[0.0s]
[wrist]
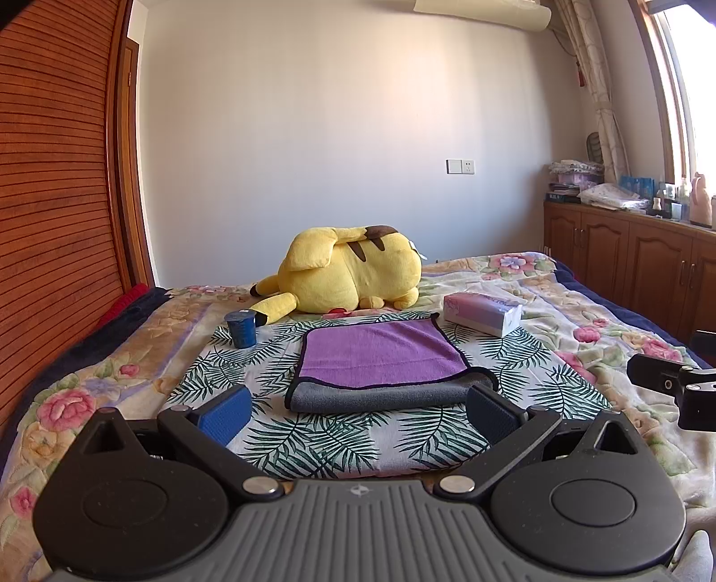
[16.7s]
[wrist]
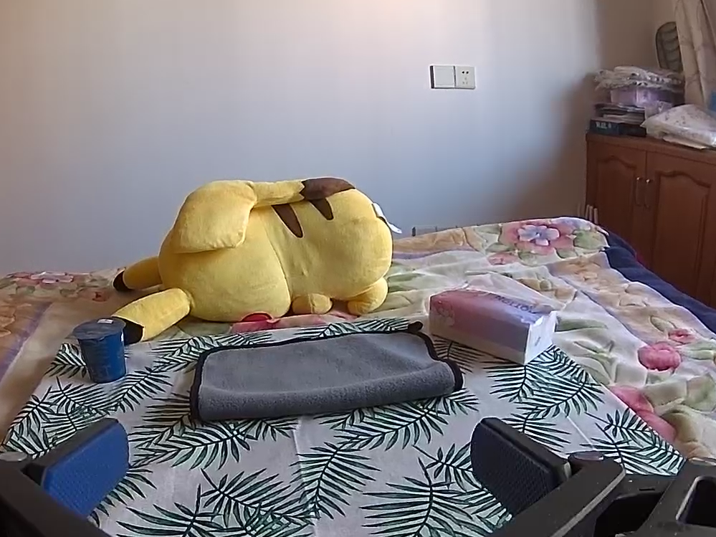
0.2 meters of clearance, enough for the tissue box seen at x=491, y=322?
yep
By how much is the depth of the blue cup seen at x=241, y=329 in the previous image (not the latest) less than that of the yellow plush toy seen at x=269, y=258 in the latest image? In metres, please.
0.206 meters
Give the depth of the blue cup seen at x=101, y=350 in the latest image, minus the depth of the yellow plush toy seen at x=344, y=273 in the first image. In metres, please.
-0.237 meters
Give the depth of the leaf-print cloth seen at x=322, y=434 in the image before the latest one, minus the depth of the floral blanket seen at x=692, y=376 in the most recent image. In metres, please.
-0.171 meters
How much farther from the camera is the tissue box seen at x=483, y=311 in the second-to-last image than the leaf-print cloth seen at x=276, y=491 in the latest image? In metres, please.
0.210 meters
